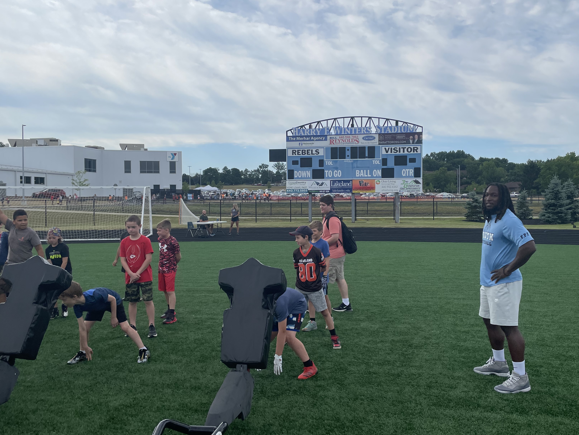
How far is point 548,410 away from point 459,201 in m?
55.9

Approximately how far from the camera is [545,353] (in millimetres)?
5589

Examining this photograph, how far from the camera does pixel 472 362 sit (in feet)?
17.5

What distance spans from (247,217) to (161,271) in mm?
31882

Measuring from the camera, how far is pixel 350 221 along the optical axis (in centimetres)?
3417

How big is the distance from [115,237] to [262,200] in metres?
37.9

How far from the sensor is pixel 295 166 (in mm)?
32284

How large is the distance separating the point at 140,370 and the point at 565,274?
10.4 m

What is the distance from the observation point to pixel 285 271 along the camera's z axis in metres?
13.0

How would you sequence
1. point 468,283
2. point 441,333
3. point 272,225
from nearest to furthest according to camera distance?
1. point 441,333
2. point 468,283
3. point 272,225

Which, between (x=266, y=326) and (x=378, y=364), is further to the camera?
(x=378, y=364)

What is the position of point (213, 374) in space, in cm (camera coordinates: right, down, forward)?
(-85, 175, 516)

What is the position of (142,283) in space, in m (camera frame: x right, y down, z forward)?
(-2.02, 0.90, 6.39)

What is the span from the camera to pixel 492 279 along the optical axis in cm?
437

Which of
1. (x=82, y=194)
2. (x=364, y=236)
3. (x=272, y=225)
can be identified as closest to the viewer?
(x=364, y=236)

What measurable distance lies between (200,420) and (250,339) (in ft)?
3.78

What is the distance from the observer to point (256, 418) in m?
4.18

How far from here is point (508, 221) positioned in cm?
439

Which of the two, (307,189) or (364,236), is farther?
(307,189)

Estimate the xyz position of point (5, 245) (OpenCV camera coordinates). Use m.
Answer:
(-4.75, 0.45, 7.86)

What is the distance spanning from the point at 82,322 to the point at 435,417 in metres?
4.07

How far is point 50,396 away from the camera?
15.6 feet
